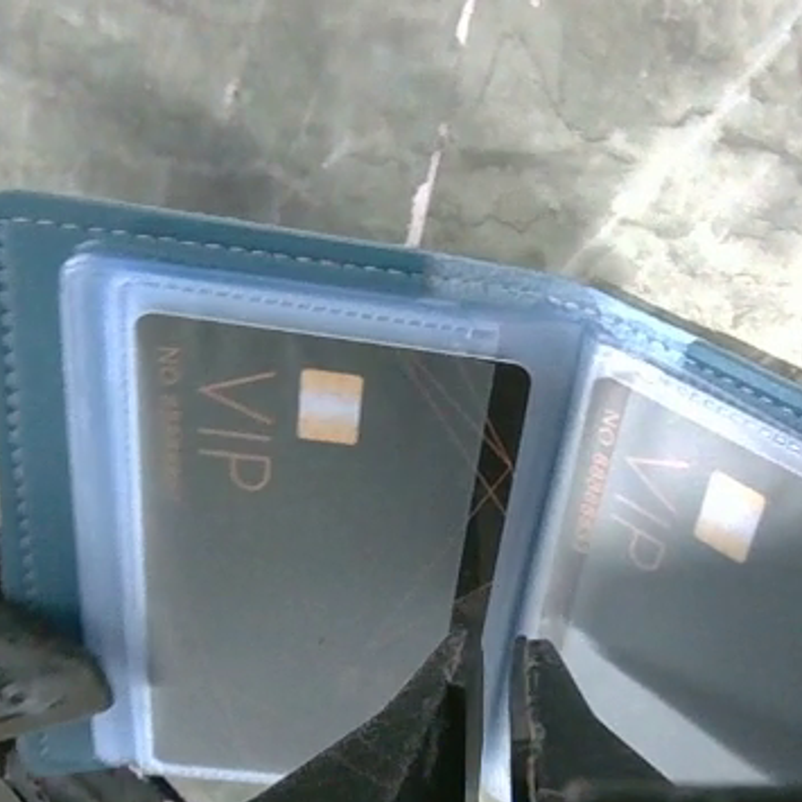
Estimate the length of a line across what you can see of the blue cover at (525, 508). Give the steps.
Physical span ≈ 6.5 cm
Endpoints: (496, 674), (566, 280)
Span in pixels = sqrt((566 - 496)^2 + (674 - 280)^2) = 400 px
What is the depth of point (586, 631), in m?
0.156
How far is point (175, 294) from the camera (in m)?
0.127
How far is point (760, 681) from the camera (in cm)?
13.9
